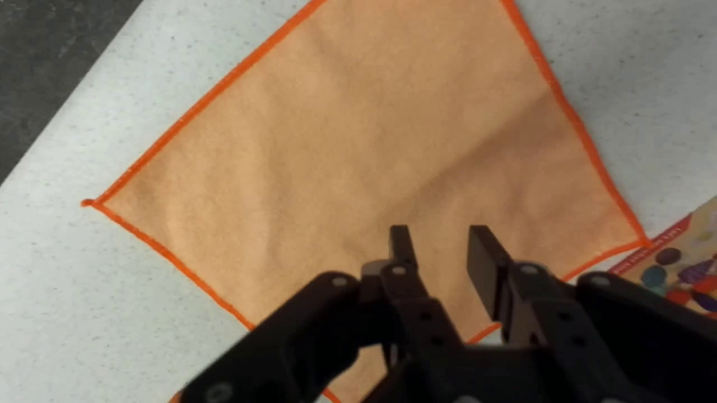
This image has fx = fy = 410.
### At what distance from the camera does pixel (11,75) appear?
approximately 236 millimeters

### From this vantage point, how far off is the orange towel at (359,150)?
approximately 267 millimeters

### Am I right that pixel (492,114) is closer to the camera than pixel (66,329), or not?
yes

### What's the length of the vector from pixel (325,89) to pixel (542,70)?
approximately 135 millimeters

